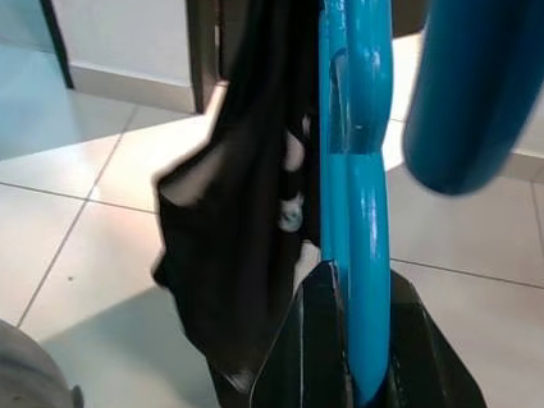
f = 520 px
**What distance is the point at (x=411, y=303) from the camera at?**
7.9 centimetres

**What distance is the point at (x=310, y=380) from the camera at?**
6.6 centimetres

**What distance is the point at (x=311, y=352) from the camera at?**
6.9 centimetres

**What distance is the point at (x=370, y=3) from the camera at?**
7.0 centimetres

